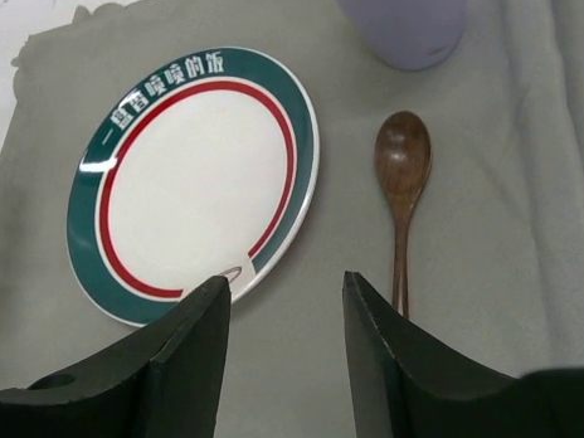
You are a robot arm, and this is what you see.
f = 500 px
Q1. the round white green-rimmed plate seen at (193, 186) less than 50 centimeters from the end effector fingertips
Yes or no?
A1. yes

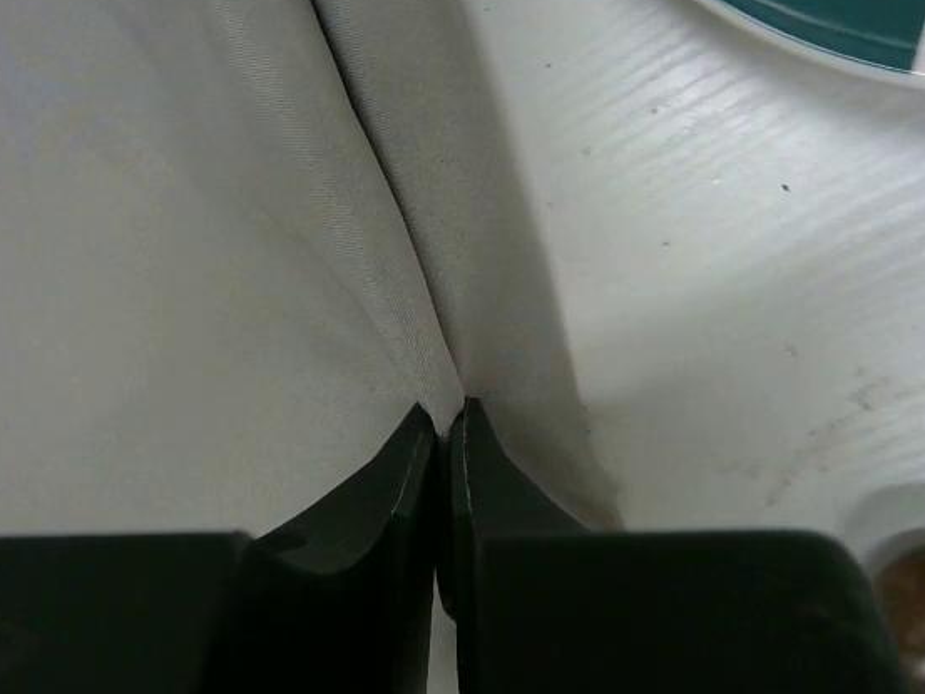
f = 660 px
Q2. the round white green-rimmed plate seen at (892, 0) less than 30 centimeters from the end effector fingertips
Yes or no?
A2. yes

